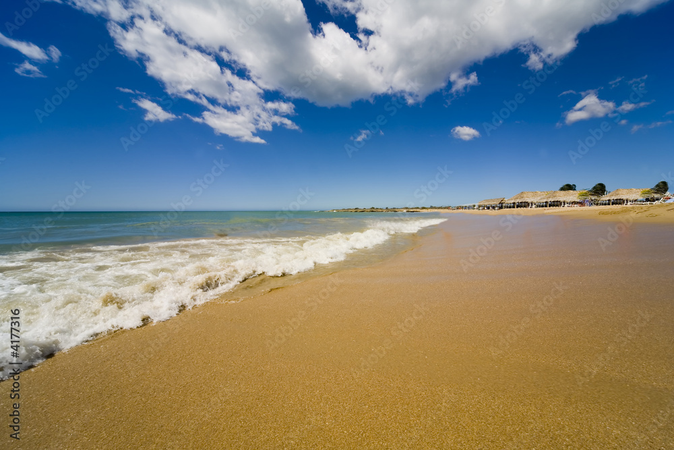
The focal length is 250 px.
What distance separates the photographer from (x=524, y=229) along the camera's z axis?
46.7 feet

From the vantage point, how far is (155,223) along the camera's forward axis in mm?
25500

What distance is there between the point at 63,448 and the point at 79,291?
378 centimetres

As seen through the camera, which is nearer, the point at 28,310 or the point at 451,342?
the point at 451,342

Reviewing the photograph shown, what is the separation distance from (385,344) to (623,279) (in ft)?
15.1

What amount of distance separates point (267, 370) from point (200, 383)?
59cm

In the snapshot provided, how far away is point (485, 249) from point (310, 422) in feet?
26.4

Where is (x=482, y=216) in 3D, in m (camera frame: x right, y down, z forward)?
(22.74, -1.26, 38.81)

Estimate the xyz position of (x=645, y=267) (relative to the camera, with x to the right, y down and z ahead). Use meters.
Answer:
(6.05, 0.83, 4.89)

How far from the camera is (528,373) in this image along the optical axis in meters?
2.19

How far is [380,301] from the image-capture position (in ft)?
13.6

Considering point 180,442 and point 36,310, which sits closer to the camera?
point 180,442

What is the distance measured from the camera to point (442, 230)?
18047 millimetres

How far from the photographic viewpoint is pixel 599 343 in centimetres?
253

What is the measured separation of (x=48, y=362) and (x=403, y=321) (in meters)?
4.05

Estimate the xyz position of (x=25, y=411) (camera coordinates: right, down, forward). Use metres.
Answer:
(-2.54, 1.52, 2.03)

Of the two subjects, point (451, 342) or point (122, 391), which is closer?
point (122, 391)

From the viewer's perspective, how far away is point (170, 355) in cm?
273

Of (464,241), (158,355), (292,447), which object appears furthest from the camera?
(464,241)

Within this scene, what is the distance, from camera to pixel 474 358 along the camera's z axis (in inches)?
96.7

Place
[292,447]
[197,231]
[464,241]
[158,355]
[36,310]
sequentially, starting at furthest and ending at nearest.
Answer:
[197,231] → [464,241] → [36,310] → [158,355] → [292,447]

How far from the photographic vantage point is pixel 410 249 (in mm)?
9750

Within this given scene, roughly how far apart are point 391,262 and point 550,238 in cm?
717
